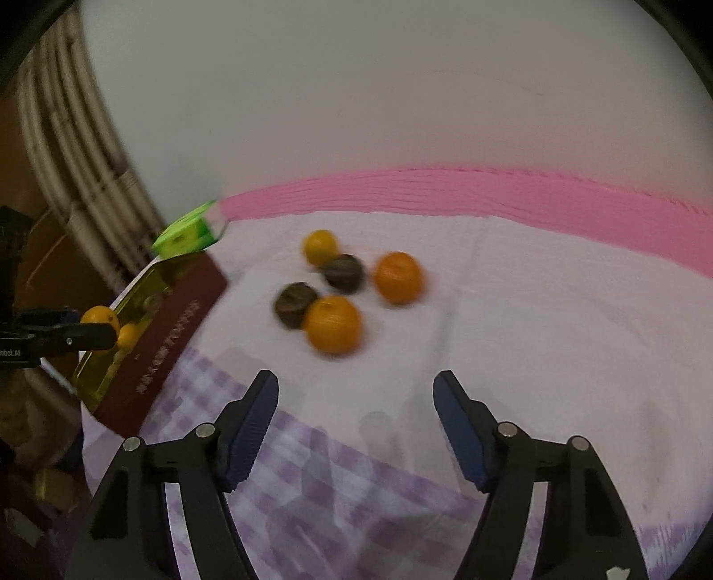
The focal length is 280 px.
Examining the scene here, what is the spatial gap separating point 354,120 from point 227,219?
33.4cm

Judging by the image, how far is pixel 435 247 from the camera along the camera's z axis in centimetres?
24.5

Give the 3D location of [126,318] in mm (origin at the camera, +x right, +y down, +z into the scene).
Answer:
(-349, 24, 311)

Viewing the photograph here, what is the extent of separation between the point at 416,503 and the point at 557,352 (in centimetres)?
12.2

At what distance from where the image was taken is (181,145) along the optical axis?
2.010 feet

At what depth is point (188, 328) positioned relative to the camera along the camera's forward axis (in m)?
0.257

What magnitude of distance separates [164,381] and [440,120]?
0.481m

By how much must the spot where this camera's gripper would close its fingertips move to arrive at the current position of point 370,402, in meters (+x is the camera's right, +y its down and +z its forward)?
(0.008, 0.023, 0.029)

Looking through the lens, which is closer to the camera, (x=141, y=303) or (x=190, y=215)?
(x=141, y=303)

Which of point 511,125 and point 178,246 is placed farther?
point 178,246

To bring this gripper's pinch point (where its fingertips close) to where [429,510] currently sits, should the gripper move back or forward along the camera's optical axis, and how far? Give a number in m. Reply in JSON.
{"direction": "back", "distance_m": 0.027}

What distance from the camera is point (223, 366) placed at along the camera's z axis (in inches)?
8.35

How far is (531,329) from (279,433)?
17.9 cm

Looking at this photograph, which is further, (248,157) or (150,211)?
(150,211)

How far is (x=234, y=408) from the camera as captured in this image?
0.082 meters

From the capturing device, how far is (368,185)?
399mm

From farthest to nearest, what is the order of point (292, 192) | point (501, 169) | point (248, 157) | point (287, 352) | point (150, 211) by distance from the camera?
point (150, 211) → point (248, 157) → point (292, 192) → point (501, 169) → point (287, 352)

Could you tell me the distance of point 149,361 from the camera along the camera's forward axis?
209 millimetres

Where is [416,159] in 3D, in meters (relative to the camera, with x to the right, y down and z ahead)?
(0.098, -0.229, 0.389)

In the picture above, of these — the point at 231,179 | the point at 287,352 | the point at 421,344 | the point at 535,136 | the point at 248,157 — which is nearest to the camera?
the point at 421,344

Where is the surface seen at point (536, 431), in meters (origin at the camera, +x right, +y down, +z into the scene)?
(0.097, 0.068, 0.111)

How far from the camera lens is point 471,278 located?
0.202 meters

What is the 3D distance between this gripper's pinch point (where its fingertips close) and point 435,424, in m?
0.052

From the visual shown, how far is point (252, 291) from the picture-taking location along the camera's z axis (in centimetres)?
28.0

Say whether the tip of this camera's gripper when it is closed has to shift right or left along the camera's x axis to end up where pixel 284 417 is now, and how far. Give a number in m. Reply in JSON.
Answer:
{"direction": "left", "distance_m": 0.048}

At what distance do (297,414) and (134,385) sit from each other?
17.4 cm

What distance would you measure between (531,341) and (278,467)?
177 millimetres
